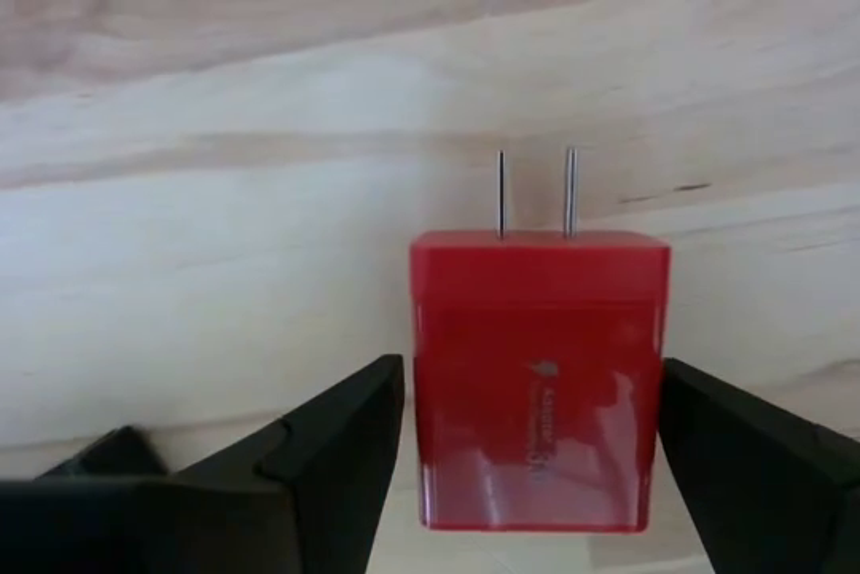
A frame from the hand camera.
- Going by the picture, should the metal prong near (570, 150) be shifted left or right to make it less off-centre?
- Left.
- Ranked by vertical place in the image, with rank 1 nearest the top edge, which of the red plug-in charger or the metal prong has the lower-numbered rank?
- The metal prong.
